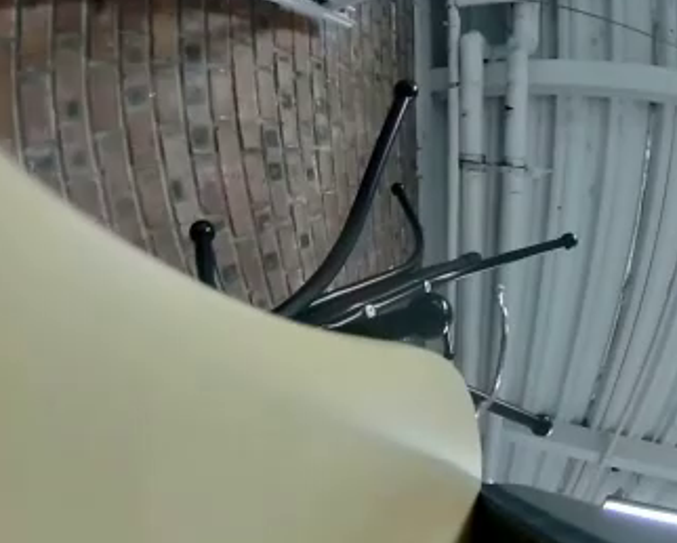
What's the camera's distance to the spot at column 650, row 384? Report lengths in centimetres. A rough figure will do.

About 107 cm.

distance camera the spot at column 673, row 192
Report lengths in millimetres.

About 892 mm.

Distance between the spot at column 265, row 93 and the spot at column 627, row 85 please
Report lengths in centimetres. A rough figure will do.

About 125 cm.

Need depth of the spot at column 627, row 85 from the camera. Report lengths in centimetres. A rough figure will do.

About 82 cm.

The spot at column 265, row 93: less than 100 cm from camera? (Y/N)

Y.

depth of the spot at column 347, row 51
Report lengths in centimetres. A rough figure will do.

About 93 cm.

